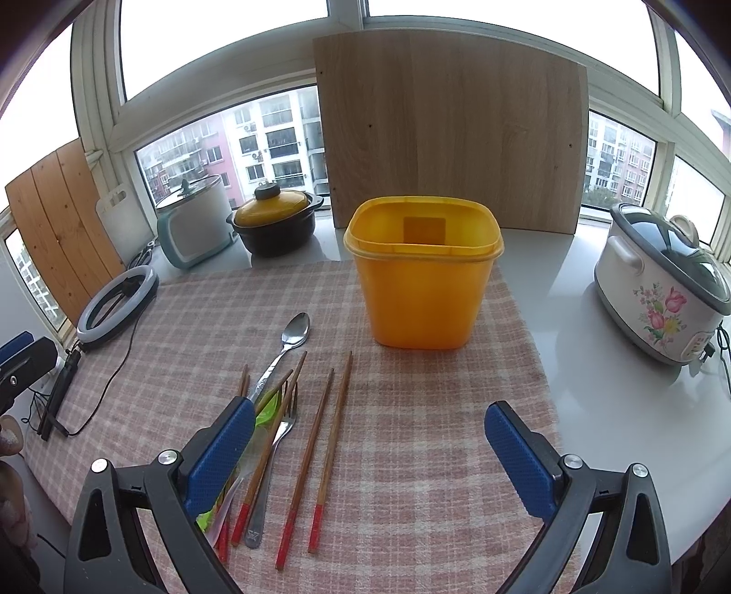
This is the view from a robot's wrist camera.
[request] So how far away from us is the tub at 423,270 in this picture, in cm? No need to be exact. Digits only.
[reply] 23
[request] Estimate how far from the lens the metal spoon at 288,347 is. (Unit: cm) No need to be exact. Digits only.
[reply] 34
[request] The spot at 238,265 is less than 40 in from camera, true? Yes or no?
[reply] yes
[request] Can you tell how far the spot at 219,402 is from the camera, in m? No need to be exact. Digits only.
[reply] 0.29
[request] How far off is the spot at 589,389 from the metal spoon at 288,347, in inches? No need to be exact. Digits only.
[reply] 15
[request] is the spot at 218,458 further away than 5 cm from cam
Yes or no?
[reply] yes
